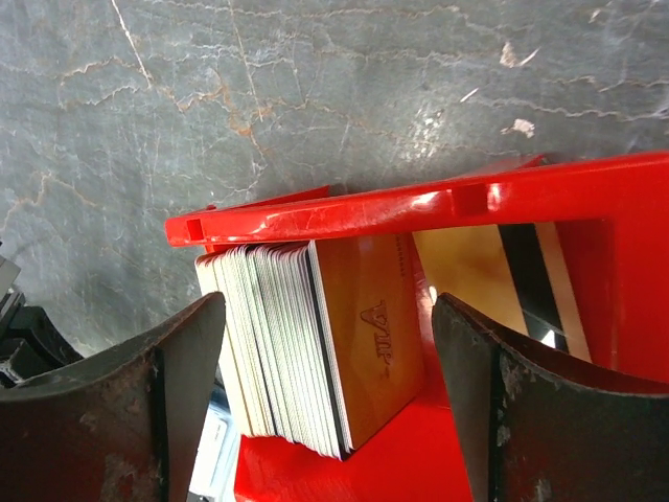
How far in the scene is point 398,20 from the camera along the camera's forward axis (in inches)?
6.29

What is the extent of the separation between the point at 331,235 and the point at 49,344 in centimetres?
25.2

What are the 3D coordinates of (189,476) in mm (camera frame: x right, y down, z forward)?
(-39, 61, 111)

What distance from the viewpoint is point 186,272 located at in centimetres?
27.3

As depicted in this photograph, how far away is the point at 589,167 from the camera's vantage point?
7.6 cm

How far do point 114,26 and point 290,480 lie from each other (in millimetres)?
272

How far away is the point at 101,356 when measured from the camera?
0.296 ft

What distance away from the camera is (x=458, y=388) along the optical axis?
0.390 ft

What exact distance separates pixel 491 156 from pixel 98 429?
0.148 metres

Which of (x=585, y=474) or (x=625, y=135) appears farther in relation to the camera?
(x=625, y=135)

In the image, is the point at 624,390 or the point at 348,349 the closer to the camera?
the point at 624,390

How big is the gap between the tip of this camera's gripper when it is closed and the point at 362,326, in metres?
0.018

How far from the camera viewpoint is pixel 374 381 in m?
0.162

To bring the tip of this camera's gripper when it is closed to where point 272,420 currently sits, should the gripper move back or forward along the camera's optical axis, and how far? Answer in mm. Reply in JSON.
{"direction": "forward", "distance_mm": 26}

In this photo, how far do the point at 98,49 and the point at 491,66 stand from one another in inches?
9.74

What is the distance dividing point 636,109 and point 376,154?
0.092 m

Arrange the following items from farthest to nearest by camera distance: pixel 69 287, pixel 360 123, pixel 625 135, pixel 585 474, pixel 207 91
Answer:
pixel 69 287, pixel 207 91, pixel 360 123, pixel 625 135, pixel 585 474

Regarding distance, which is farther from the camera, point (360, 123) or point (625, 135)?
point (360, 123)

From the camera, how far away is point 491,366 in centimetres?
9.5

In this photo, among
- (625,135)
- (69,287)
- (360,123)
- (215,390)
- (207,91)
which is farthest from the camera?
(69,287)

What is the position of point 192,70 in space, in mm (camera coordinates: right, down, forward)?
(-77, -100, 224)

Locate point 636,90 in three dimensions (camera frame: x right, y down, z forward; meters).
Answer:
(0.095, -0.051, 0.127)

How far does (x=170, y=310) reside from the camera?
11.59 inches

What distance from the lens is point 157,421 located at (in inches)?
3.59

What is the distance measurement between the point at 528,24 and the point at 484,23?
0.015 meters

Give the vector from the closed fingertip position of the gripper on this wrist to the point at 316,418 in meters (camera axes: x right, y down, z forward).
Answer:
(-0.004, 0.048, 0.011)

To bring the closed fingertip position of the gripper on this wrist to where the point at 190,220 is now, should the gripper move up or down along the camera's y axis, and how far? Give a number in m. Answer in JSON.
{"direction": "up", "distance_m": 0.028}
